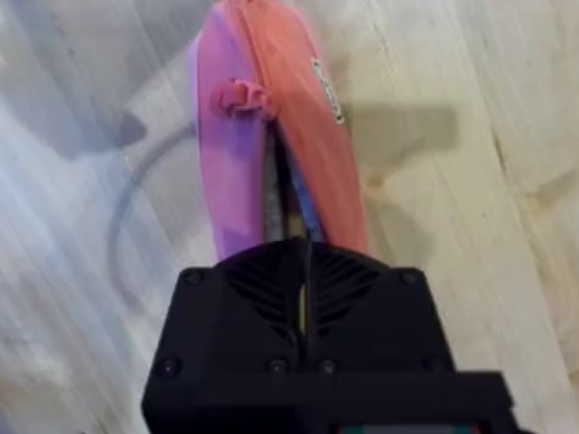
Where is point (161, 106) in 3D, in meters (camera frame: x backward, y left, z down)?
(-0.278, 0.081, -0.069)

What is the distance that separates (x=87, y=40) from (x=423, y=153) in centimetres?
22.2

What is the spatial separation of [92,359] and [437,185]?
26.8 centimetres

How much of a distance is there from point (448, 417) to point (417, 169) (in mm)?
217

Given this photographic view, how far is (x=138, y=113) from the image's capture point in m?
0.278

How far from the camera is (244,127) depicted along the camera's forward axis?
0.205 m

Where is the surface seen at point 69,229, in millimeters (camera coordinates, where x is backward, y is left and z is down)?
(-293, 144, 8)

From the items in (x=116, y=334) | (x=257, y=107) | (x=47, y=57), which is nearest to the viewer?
(x=257, y=107)

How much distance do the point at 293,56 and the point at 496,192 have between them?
176mm

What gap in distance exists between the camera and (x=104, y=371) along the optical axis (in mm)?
317

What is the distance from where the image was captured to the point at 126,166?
285 millimetres

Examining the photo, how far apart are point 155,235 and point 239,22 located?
15.3 cm

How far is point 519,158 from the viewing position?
29.3cm

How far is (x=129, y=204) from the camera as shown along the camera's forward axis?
0.291 meters

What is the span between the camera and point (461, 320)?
31.8 centimetres

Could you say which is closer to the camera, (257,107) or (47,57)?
(257,107)

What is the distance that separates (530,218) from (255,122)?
0.213 metres

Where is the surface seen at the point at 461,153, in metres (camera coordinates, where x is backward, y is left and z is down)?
(-0.291, -0.114, -0.042)

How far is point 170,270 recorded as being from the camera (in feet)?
0.991

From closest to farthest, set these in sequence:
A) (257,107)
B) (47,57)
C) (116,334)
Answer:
1. (257,107)
2. (47,57)
3. (116,334)

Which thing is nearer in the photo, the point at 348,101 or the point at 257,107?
the point at 257,107

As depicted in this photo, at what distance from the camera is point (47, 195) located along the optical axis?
288 mm

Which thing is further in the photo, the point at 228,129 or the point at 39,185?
the point at 39,185
